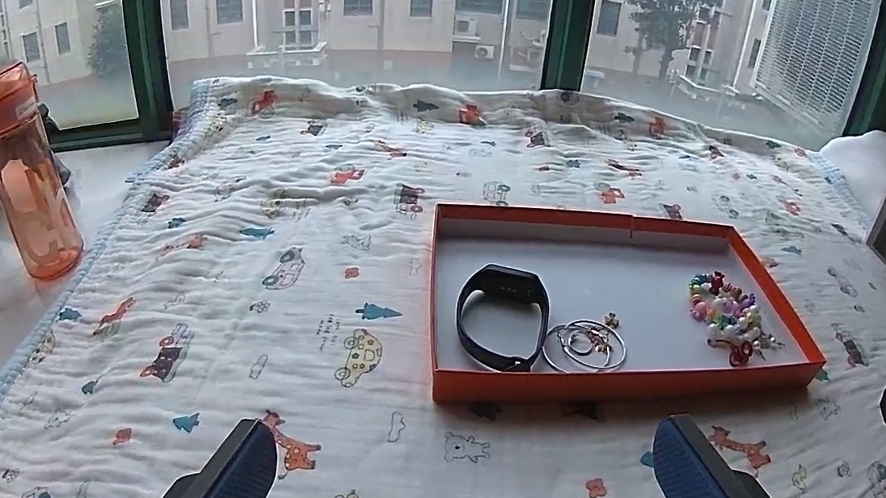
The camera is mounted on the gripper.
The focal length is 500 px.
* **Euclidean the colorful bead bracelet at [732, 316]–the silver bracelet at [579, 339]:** 141mm.
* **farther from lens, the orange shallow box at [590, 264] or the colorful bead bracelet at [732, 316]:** The orange shallow box.
